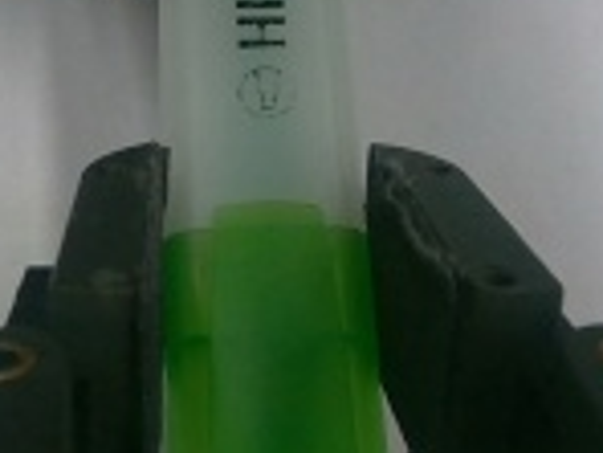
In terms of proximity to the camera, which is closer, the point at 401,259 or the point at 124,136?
the point at 401,259

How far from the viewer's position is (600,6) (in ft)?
0.557

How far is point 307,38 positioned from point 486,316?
0.118ft

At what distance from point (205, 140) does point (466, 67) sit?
8.3 cm

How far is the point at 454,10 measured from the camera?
0.531 ft

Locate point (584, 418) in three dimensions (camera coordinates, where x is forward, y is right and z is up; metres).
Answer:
(0.067, 0.020, -0.013)

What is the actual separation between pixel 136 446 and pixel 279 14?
47 mm

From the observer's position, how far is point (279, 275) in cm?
8.4

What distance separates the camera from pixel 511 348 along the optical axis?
0.075 metres

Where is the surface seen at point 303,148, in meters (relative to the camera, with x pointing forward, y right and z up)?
(0.089, 0.000, 0.008)

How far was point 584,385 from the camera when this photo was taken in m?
0.068

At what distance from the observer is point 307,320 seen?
83 mm

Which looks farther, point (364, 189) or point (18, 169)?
point (18, 169)

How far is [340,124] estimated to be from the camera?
9.0 centimetres

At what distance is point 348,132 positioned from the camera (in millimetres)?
91

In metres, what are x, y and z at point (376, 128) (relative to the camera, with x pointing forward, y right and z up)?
(0.152, 0.012, 0.017)

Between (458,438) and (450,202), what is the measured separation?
0.022 m

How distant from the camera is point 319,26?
0.094 metres

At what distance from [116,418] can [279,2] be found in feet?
0.154

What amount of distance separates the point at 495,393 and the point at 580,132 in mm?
98
